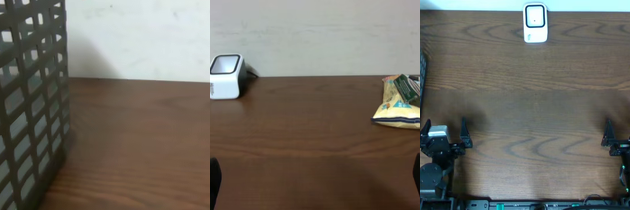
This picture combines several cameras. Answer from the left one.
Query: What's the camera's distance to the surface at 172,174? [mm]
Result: roughly 358 millimetres
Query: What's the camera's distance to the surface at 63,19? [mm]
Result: roughly 339 millimetres
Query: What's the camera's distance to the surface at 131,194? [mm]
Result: roughly 336 millimetres
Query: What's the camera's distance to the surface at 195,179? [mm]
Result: roughly 344 millimetres
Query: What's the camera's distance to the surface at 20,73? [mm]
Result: roughly 252 millimetres
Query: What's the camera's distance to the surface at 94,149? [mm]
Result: roughly 424 millimetres
